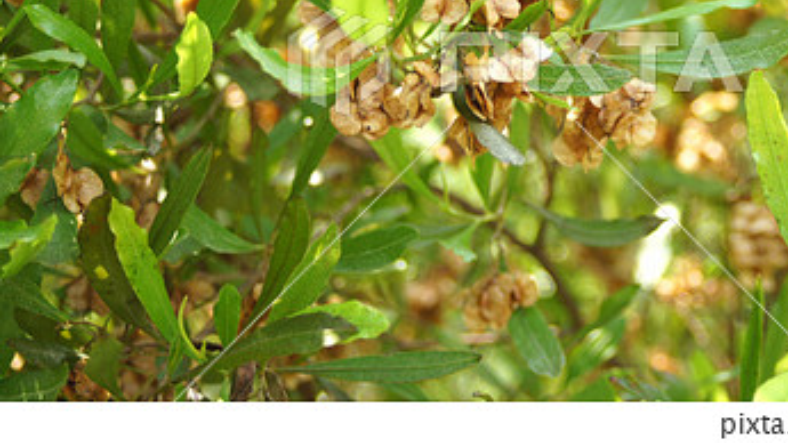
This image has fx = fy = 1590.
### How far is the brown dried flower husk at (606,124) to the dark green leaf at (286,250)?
12 cm

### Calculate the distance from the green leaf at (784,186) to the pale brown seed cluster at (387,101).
13 cm

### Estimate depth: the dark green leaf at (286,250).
52 cm

